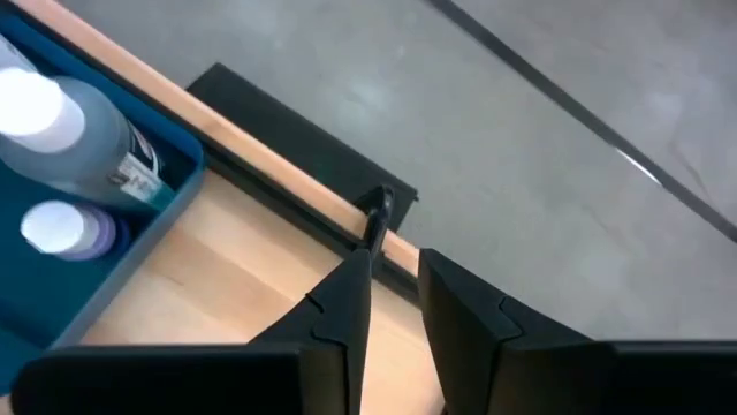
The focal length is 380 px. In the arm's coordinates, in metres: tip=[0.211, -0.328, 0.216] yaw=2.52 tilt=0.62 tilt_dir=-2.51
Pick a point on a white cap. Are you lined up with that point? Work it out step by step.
White cap: at (42, 117)
Where the gripper would land, going straight down: (321, 284)
Offset right in the picture: about -0.128 m
Offset up in the picture: about 0.058 m
Picture right, in the arm's axes = (cos(yaw), sin(yaw)) = (cos(2.52), sin(2.52)) = (-0.813, 0.582)
Picture up, in the arm's axes = (-sin(yaw), cos(yaw)) = (-0.582, -0.813)
Move = offset right * picture right + offset up * picture up = -0.128 * (-0.813, 0.582) + 0.058 * (-0.582, -0.813) = (0.070, -0.122) m
New position = tip + move = (0.211, -0.328) + (0.070, -0.122) = (0.281, -0.450) m
Length of the move = sqrt(0.070^2 + (-0.122)^2) = 0.141 m
Lined up (within 0.02 m)? 0.141 >= 0.02, so no
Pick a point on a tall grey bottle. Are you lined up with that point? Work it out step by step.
Tall grey bottle: at (73, 145)
Where the gripper would land, going straight down: (321, 284)
Offset right in the picture: about -0.124 m
Offset up in the picture: about 0.054 m
Picture right, in the arm's axes = (cos(yaw), sin(yaw)) = (cos(2.52), sin(2.52)) = (-0.813, 0.582)
Picture up, in the arm's axes = (-sin(yaw), cos(yaw)) = (-0.582, -0.813)
Move = offset right * picture right + offset up * picture up = -0.124 * (-0.813, 0.582) + 0.054 * (-0.582, -0.813) = (0.069, -0.116) m
New position = tip + move = (0.211, -0.328) + (0.069, -0.116) = (0.280, -0.444) m
Length of the move = sqrt(0.069^2 + (-0.116)^2) = 0.135 m
Lined up (within 0.02 m)? 0.135 >= 0.02, so no
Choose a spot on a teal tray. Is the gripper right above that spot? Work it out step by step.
Teal tray: at (58, 293)
Where the gripper would land, going straight down: (321, 284)
Offset right in the picture: about -0.193 m
Offset up in the picture: about -0.008 m
Picture right, in the arm's axes = (cos(yaw), sin(yaw)) = (cos(2.52), sin(2.52)) = (-0.813, 0.582)
Picture up, in the arm's axes = (-sin(yaw), cos(yaw)) = (-0.582, -0.813)
Move = offset right * picture right + offset up * picture up = -0.193 * (-0.813, 0.582) + (-0.008) * (-0.582, -0.813) = (0.162, -0.106) m
New position = tip + move = (0.211, -0.328) + (0.162, -0.106) = (0.373, -0.434) m
Length of the move = sqrt(0.162^2 + (-0.106)^2) = 0.194 m
Lined up (within 0.02 m)? 0.194 >= 0.02, so no
